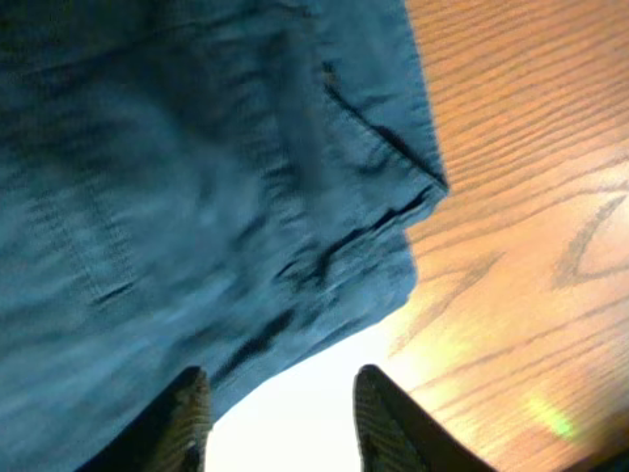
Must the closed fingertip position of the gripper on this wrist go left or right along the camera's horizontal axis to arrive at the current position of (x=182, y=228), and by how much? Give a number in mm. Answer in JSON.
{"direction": "left", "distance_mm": 44}

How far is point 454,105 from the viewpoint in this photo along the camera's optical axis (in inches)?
7.50

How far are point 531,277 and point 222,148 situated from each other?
180 mm

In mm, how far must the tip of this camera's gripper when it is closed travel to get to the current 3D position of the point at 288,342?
106

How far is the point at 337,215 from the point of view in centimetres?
18.8

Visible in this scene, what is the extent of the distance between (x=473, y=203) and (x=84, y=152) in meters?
0.17

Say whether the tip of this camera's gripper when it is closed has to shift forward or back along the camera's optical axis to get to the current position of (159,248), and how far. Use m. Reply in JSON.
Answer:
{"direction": "forward", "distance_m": 0.070}

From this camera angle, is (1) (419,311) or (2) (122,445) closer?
(2) (122,445)

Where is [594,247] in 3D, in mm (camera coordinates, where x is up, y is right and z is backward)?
(-6, 156, -249)

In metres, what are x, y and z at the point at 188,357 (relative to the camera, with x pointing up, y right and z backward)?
(-0.054, -0.056, -0.184)

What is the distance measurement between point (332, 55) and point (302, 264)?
86 millimetres

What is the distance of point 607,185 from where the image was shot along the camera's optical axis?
23.7 cm

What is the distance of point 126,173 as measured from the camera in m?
0.15

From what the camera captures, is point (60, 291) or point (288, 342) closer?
point (60, 291)

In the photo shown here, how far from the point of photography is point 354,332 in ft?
0.69

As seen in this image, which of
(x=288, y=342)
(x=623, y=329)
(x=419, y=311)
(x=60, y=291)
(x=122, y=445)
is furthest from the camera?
(x=623, y=329)

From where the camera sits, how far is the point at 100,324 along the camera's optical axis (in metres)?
0.17

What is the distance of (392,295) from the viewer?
8.33 inches

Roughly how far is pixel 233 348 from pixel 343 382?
0.207 feet

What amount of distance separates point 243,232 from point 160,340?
0.06m

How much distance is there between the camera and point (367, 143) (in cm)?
18.2

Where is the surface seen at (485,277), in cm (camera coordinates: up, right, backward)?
(-2.2, 8.8, -22.8)

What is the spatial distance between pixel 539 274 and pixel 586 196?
0.156 feet

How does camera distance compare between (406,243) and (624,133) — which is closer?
(406,243)

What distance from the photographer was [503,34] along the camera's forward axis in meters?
0.19

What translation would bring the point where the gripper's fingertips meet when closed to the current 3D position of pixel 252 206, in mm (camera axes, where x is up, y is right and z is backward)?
(46, -18, -78)

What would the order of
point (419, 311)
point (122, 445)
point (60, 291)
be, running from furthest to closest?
point (419, 311) > point (60, 291) > point (122, 445)
